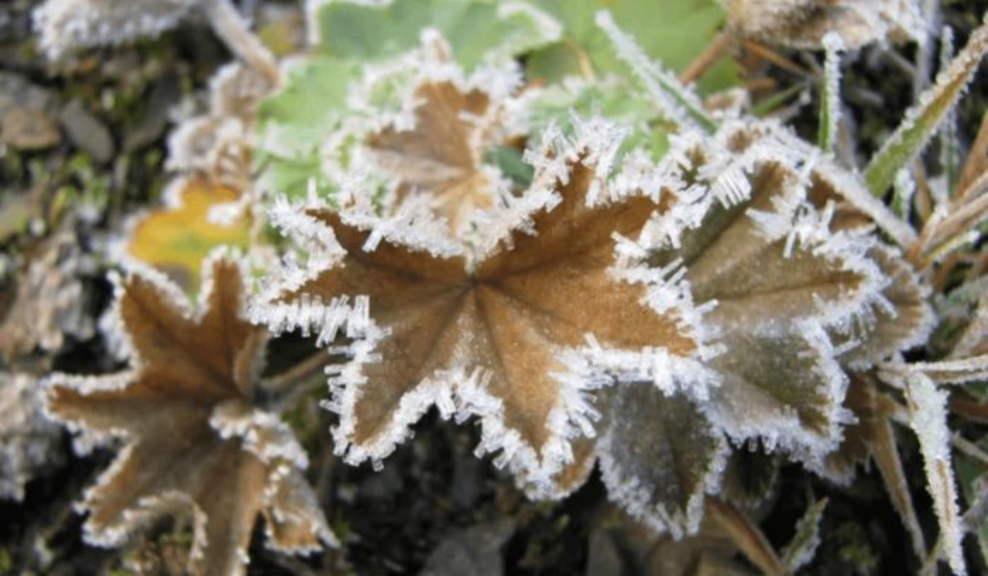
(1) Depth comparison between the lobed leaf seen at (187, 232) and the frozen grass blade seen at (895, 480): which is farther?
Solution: The lobed leaf is deeper.
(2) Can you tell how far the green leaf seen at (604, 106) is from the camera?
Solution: About 18.9 cm from the camera.
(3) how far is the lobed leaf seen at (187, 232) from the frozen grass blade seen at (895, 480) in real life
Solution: Looks like 9.9 cm.
